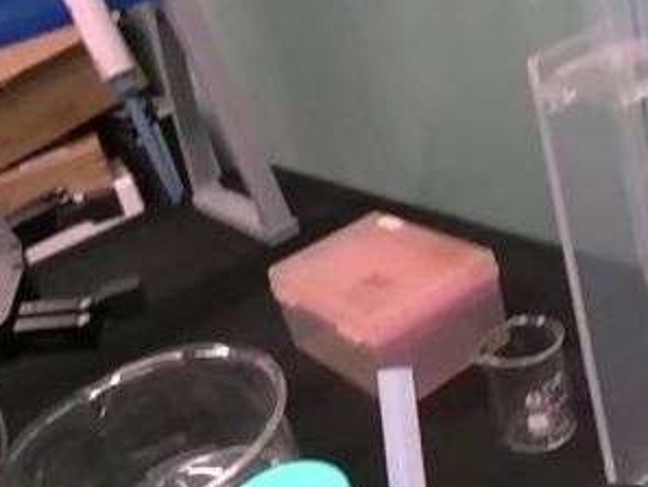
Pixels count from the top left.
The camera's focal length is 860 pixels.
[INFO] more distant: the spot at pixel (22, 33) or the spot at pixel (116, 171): the spot at pixel (116, 171)
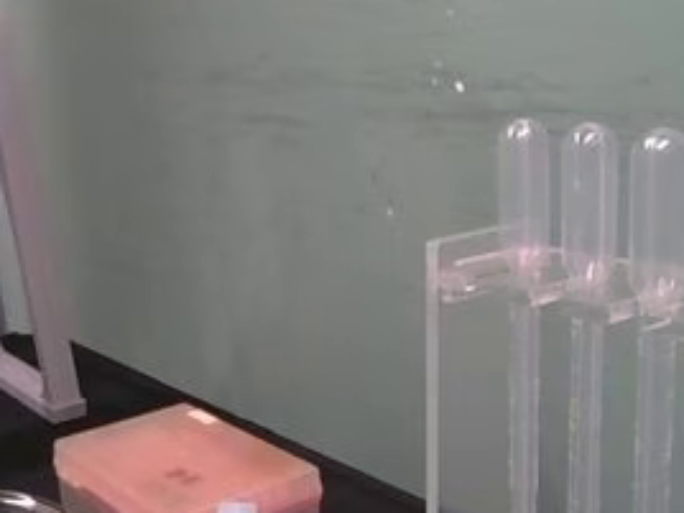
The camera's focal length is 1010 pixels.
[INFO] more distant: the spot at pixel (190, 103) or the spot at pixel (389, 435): the spot at pixel (190, 103)
